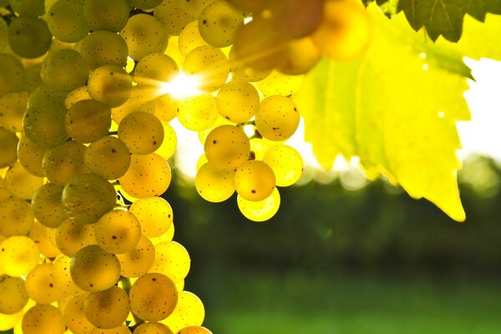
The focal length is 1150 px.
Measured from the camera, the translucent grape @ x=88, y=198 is 13 in away.
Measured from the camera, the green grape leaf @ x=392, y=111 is 15 in away.
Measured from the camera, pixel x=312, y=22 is 10 in away.
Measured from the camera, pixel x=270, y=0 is 10 in away.
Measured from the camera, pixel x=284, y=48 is 10 in away.
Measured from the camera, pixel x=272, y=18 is 10 in away.
